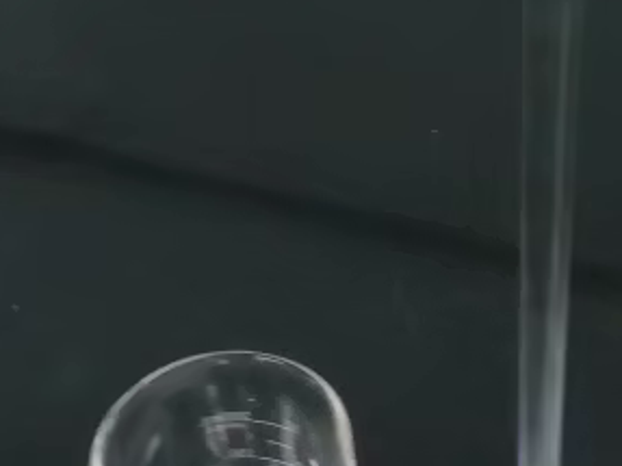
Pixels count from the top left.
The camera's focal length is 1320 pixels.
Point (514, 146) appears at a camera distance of 59 centimeters.
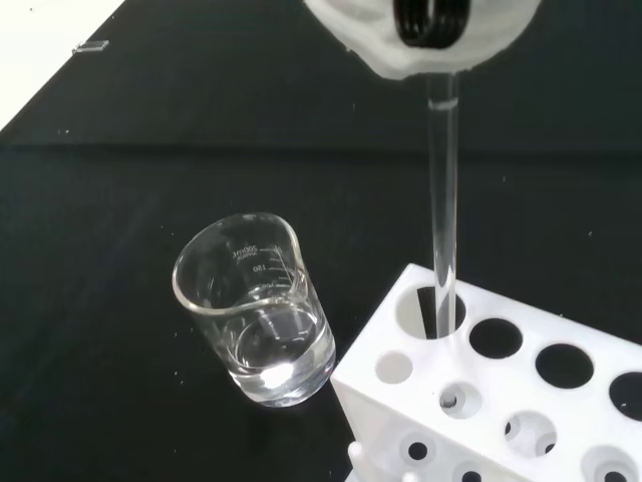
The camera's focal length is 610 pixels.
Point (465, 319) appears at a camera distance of 27 centimeters.
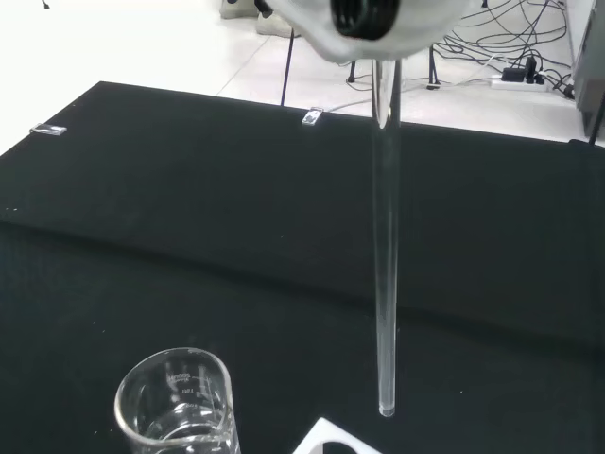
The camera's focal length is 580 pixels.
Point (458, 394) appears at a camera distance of 45 centimeters.
